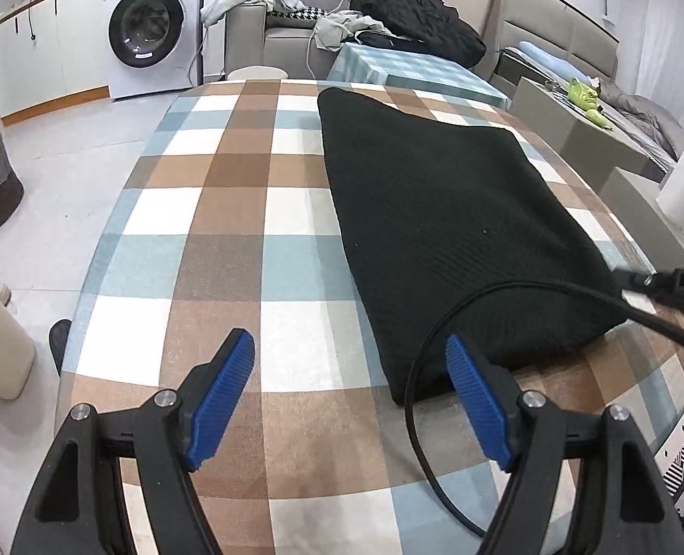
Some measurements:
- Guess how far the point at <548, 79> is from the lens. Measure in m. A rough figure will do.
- 1.76 m
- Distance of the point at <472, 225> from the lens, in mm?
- 290 mm
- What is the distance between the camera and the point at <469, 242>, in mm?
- 276 mm
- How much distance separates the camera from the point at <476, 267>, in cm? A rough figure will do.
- 26 cm
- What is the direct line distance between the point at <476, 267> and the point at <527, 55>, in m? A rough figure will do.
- 3.04 m
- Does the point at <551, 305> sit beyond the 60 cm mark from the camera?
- no
